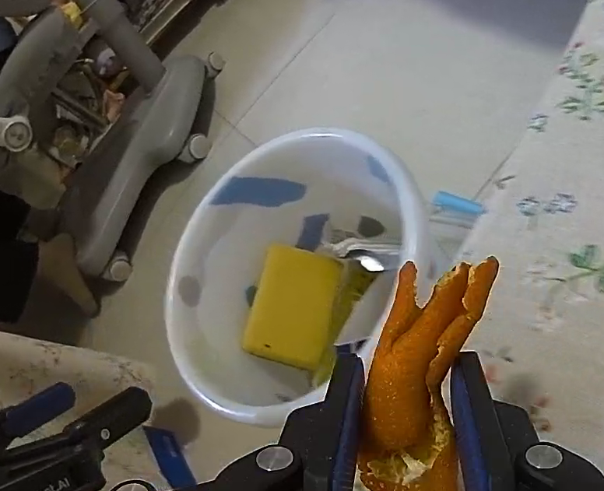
Relative to the camera, is point (257, 423) nearer than point (253, 343)? (Y/N)
Y

Seen from the camera, which is farther off, point (155, 326) or point (267, 254)? Answer in a sentence.
I'd go with point (155, 326).

Depth reading at point (86, 82) (millimetres)? No need to be exact. Tell me briefly.
Close to 1442 millimeters.

600 millimeters — is point (153, 303) closer than that to the camera? (Y/N)
N

Q: distance between point (272, 329) and point (86, 82) (millimetres)? No need to be exact. Answer in a sentence.
The distance is about 1441 millimeters.

Between point (153, 303) and point (257, 423), what's the distance (millimetres)? No need to be exact. Tell me briefly.
Roughly 734 millimeters in a straight line.

Calculate the distance from point (155, 326) to point (267, 254). Measure in millimetres. No need to be exact. Tell me briefly.
~585 millimeters

